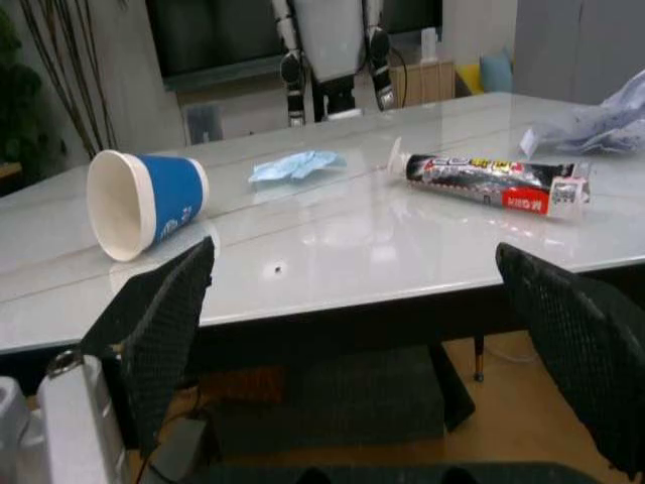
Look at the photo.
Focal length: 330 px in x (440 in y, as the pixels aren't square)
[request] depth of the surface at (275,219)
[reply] 39.1 cm
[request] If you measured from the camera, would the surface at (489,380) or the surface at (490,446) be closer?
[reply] the surface at (490,446)
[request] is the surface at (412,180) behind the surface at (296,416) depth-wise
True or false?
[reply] false
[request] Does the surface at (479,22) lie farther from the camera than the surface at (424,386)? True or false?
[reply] true
